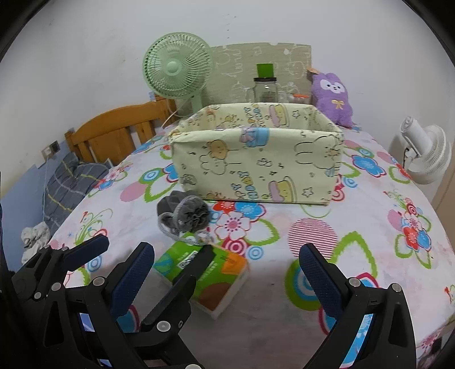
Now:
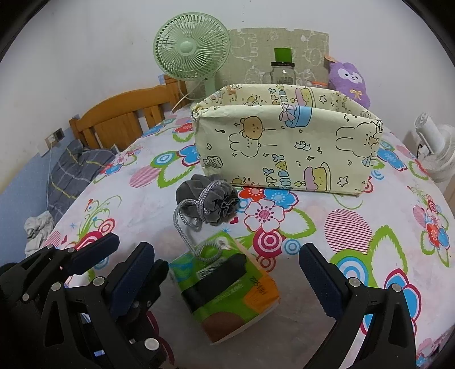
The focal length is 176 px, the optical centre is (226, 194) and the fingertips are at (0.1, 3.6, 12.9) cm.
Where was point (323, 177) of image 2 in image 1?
[288, 189]
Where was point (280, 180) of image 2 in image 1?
[248, 193]
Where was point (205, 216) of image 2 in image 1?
[180, 227]
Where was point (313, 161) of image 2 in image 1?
[276, 176]
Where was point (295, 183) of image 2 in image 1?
[262, 196]
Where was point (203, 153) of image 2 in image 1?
[180, 172]
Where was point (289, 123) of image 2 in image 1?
[250, 144]
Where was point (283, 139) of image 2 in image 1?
[246, 158]
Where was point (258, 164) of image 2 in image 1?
[226, 180]
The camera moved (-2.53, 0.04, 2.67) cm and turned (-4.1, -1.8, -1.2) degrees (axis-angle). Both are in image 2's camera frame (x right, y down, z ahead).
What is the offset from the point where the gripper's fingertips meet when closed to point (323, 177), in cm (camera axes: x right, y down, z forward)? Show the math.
Match in image 1: (288, 189)
Lens distortion: too large to triangulate
Depth by eye ≈ 16.5 cm
Right of the camera ≈ 10.3 cm
Down from the camera ≈ -1.8 cm
From the fingertips = (right, down, depth) − fingertips = (10.3, -1.8, 16.5) − (0.1, 3.6, 12.9) = (10.2, -5.4, 3.6) cm
Would the fingertips close on that exact spot? no
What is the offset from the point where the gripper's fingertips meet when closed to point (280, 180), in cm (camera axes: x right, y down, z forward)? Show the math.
Match in image 1: (248, 193)
Lens distortion: too large to triangulate
Depth by eye ≈ 18.3 cm
Right of the camera ≈ 5.9 cm
Down from the camera ≈ -1.6 cm
From the fingertips = (right, down, depth) − fingertips = (5.9, -1.6, 18.3) − (0.1, 3.6, 12.9) = (5.8, -5.2, 5.4) cm
Would the fingertips close on that exact spot? no
